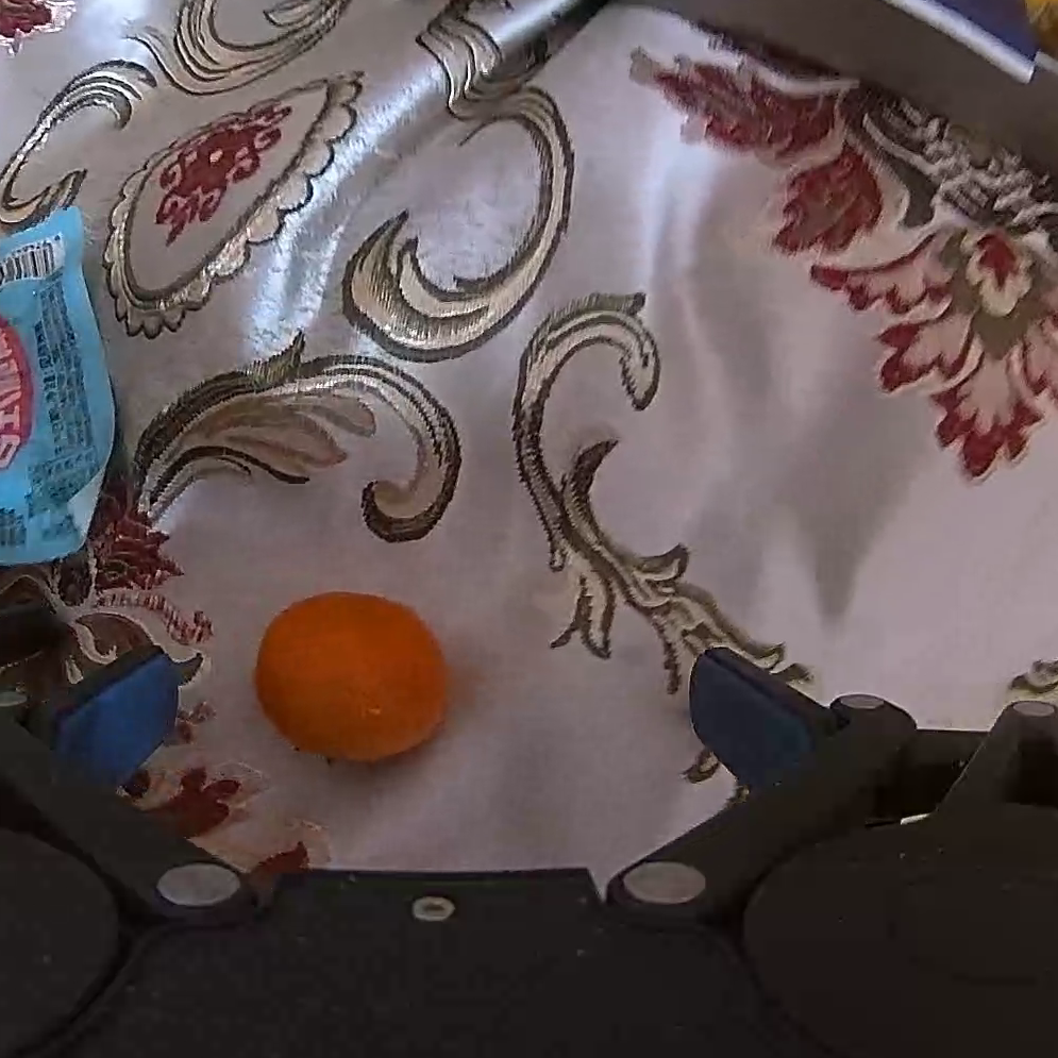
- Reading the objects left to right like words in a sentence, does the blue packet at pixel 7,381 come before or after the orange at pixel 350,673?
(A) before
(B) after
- A
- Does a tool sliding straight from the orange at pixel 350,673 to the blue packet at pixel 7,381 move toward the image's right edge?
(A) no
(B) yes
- A
